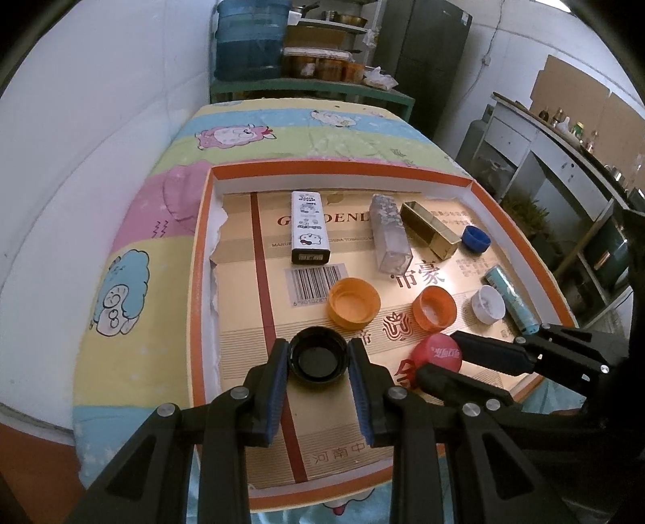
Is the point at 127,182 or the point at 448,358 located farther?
the point at 127,182

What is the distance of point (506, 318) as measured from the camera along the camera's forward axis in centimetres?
16.7

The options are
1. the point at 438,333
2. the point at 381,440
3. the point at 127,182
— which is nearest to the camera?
the point at 381,440

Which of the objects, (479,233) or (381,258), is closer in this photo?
(381,258)

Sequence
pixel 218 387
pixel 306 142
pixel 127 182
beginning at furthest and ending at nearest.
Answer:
pixel 306 142 → pixel 127 182 → pixel 218 387

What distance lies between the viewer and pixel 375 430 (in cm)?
6.5

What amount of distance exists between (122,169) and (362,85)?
974mm

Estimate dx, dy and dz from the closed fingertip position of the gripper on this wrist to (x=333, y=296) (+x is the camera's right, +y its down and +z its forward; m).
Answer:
(0.008, -0.027, 0.011)

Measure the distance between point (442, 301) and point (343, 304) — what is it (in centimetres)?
7.0

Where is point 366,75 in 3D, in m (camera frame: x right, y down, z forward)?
(0.194, -0.849, 0.740)

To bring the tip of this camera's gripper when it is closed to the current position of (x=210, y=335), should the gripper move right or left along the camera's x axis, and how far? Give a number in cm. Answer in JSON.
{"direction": "left", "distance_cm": 5.9}

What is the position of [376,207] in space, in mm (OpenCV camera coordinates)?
(46, -61, 191)

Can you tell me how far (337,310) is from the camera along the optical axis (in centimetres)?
14.1

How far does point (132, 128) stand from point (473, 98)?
2406mm

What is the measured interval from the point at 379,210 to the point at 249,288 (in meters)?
0.12

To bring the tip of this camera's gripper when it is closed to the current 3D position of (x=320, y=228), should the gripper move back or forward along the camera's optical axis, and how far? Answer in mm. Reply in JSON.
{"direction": "forward", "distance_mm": 41}

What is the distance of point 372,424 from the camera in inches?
2.68

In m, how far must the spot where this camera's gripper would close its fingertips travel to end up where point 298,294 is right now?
0.04

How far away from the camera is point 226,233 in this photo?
0.18m

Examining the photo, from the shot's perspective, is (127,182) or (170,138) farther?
(170,138)

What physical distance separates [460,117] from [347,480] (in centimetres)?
250.6

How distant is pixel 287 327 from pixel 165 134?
1.251ft

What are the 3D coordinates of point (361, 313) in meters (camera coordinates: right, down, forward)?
(0.024, 0.018, 0.141)

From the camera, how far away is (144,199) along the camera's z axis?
0.656 feet

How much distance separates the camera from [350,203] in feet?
0.71

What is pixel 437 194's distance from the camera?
0.838 ft

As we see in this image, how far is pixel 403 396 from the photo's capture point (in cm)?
7.6
